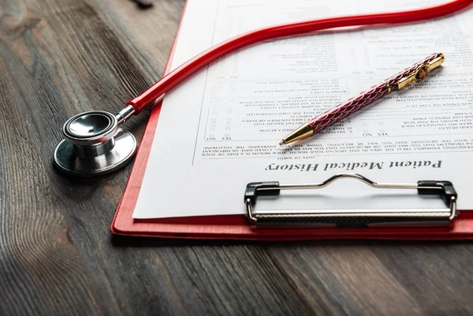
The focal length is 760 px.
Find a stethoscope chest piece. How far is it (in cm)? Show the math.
Location: (94, 144)
Endpoints: (54, 153), (133, 137)
Span in the image = √((133 - 54)² + (153 - 137)²) = 81 px
Physical span ≈ 4.6 cm
Distance from the camera = focal length × physical span / span in the image = 760 × 4.6 / 81 = 43.2 cm
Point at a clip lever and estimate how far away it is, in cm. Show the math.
Location: (353, 214)
Endpoints: (246, 206), (456, 206)
Span in the image = 456 - 246 = 210 px
Physical span ≈ 10.5 cm
Distance from the camera = focal length × physical span / span in the image = 760 × 10.5 / 210 = 38.0 cm
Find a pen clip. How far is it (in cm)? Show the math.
Location: (420, 72)
Endpoints: (397, 87), (444, 57)
Span in the image = √((444 - 397)² + (87 - 57)²) = 56 px
Physical span ≈ 3.4 cm
Distance from the camera = focal length × physical span / span in the image = 760 × 3.4 / 56 = 46.1 cm
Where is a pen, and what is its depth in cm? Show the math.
Location: (366, 97)
Endpoints: (279, 143), (443, 56)
Span in the image = √((443 - 279)² + (143 - 56)²) = 186 px
Physical span ≈ 11.0 cm
Distance from the camera = focal length × physical span / span in the image = 760 × 11.0 / 186 = 44.9 cm
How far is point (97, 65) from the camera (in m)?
0.518
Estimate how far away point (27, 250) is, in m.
0.392
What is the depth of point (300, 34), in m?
0.522
